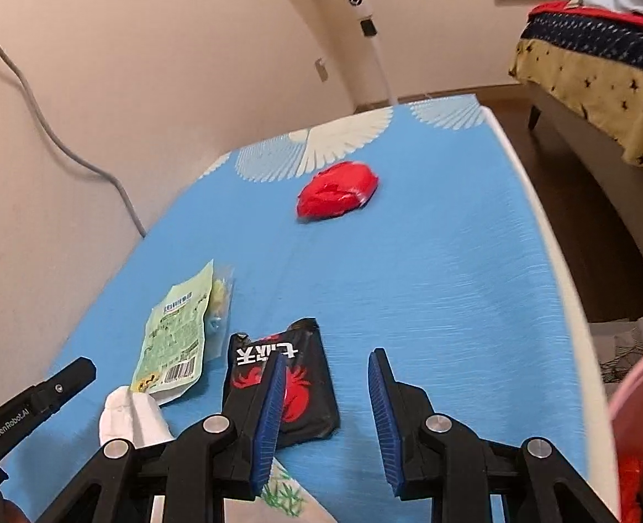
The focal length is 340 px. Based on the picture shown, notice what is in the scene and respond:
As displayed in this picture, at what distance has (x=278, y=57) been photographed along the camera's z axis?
0.849m

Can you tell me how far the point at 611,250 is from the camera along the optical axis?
0.522 meters

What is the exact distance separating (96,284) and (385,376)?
1.335 feet

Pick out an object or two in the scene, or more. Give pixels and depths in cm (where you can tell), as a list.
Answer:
- red crumpled ball (338, 189): 30.5 cm
- black wrapper (293, 380)

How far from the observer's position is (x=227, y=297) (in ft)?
0.887

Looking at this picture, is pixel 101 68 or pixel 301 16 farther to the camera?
pixel 301 16

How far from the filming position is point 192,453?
63 mm

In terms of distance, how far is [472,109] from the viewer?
378 millimetres

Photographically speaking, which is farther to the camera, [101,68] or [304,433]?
[101,68]

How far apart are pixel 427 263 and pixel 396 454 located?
167 mm

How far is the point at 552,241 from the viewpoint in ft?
0.607

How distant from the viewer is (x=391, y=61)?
125.2cm

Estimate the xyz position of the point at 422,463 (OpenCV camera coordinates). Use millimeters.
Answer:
(23, 46, 65)

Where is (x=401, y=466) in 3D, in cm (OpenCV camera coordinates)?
(1.8, 4.6, 6.5)

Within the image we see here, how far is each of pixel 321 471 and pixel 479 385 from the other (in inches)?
3.42

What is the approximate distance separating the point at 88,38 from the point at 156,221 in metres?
0.315

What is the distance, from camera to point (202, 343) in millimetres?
214

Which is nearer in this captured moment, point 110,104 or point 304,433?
point 304,433
